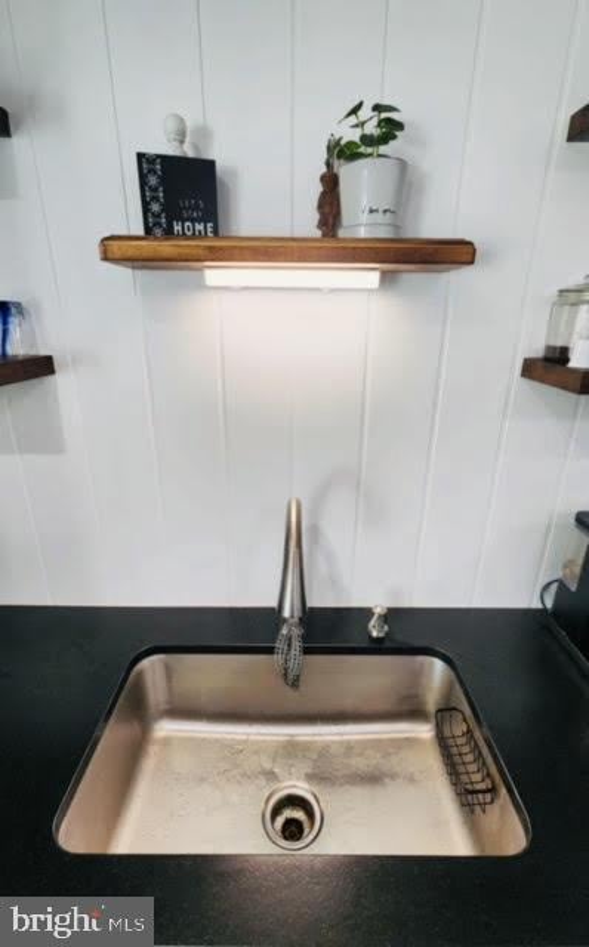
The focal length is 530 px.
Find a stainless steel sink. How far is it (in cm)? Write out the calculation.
Location: (290, 764)
Edge pixels: (82, 764), (503, 768)
Size in the image = √((503 − 82)² + (768 − 764)²) = 421 px
True size ≈ 77.4 cm
Depth = focal length × true size / size in the image = 530 × 77.4 / 421 = 97.4 cm
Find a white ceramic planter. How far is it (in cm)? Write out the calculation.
Location: (372, 197)
Edge pixels: (363, 236), (379, 159)
Size in the image = √((379 − 363)² + (236 − 159)²) = 79 px
True size ≈ 11.4 cm
Depth = focal length × true size / size in the image = 530 × 11.4 / 79 = 76.5 cm
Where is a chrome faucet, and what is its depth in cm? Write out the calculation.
Location: (292, 600)
Edge pixels: (289, 685), (293, 497)
Size in the image = √((293 − 289)² + (685 − 497)²) = 188 px
True size ≈ 35.0 cm
Depth = focal length × true size / size in the image = 530 × 35.0 / 188 = 98.7 cm
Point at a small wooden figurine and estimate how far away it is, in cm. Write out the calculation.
Location: (329, 193)
Edge pixels: (327, 236), (332, 135)
Size in the image = √((332 − 327)² + (236 − 135)²) = 101 px
True size ≈ 15.5 cm
Depth = focal length × true size / size in the image = 530 × 15.5 / 101 = 81.3 cm
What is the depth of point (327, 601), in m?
1.161
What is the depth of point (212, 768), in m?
0.988
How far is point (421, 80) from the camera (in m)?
0.834
